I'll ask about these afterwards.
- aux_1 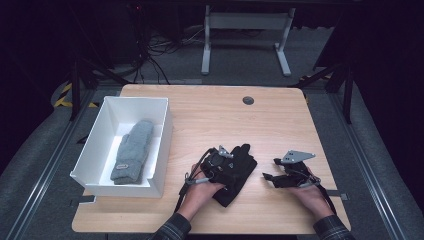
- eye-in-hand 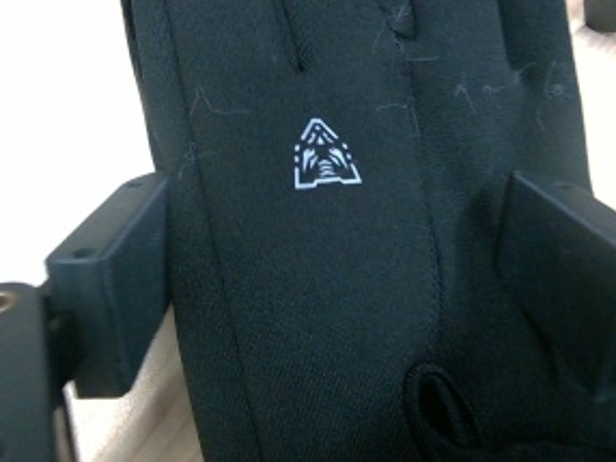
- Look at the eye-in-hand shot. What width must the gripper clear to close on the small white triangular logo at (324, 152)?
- 0.5 inches
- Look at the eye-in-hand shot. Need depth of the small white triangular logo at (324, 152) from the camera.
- 3.8 inches
